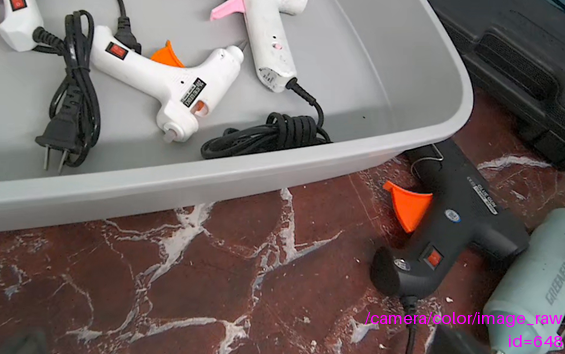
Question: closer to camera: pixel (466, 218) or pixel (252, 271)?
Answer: pixel (252, 271)

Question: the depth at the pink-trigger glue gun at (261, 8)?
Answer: about 37.9 cm

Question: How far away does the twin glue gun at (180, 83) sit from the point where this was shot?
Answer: about 30.7 cm

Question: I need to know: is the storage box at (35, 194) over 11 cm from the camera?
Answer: yes

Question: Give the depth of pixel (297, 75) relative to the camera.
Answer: about 39.4 cm

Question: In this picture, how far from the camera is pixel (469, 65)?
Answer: about 45.1 cm

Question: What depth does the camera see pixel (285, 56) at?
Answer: about 35.7 cm

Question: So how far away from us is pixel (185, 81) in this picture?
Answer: about 31.1 cm

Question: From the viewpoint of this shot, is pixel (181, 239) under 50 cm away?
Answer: yes

